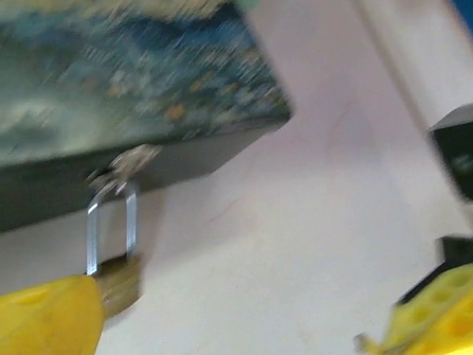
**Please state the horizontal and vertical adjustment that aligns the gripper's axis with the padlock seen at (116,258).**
It's 0.092 meters left and 0.072 meters down in the gripper's frame.

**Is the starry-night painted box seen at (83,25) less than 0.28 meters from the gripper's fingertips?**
yes

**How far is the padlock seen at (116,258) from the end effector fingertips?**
It's 0.149 meters.

